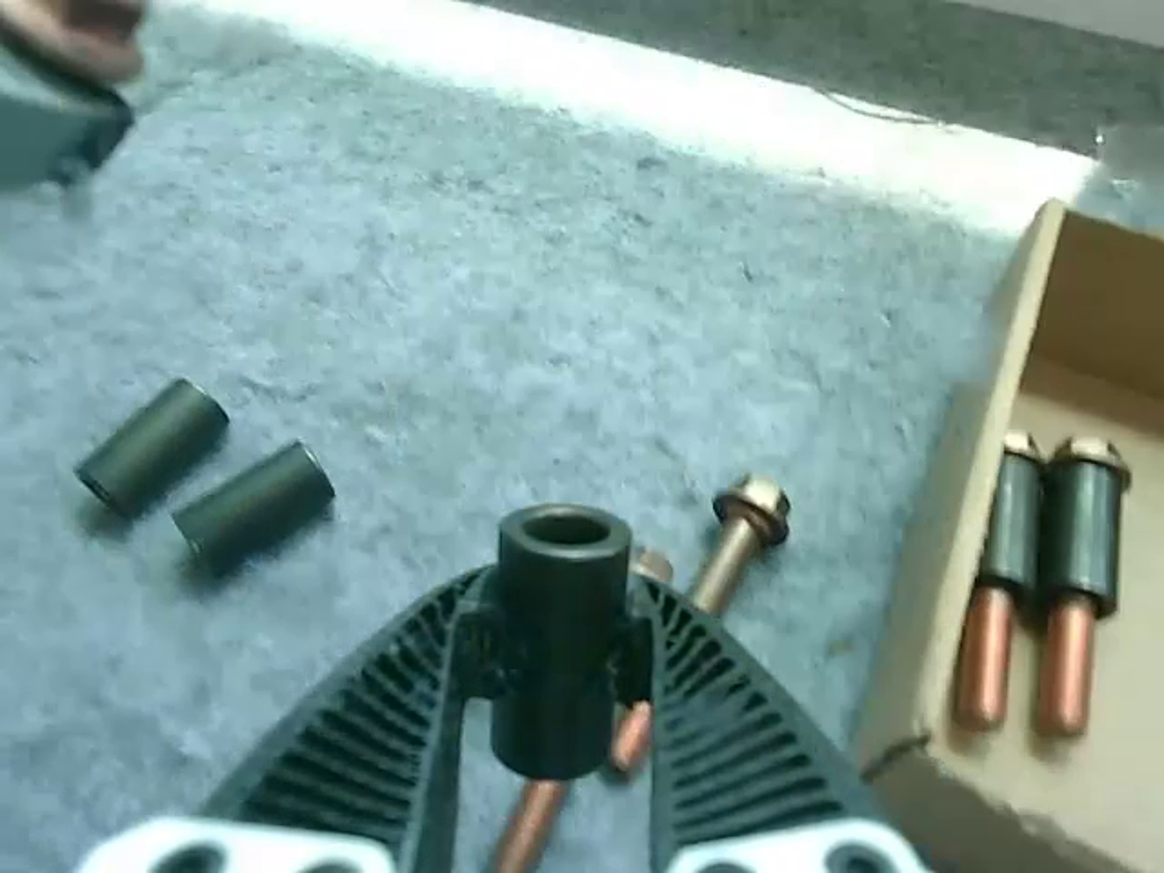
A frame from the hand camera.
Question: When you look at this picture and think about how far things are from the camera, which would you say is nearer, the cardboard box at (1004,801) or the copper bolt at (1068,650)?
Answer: The cardboard box.

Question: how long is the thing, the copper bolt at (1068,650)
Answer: 32 mm.

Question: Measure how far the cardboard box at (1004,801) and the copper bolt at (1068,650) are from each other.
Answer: 70 mm.

